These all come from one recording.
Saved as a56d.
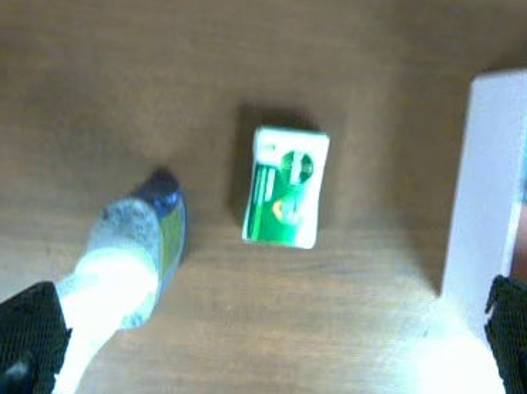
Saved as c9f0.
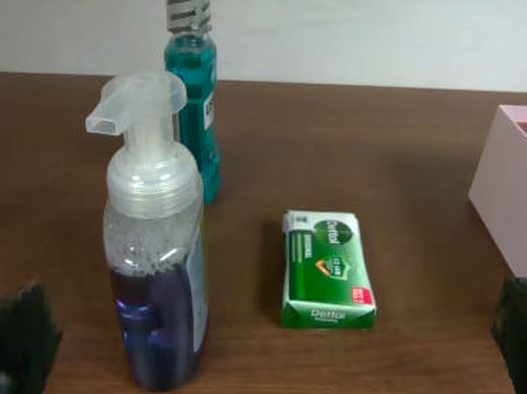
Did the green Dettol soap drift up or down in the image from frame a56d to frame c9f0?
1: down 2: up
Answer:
1
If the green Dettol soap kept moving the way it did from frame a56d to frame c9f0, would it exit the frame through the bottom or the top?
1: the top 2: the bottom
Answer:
2
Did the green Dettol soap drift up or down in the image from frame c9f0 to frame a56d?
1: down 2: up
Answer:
2
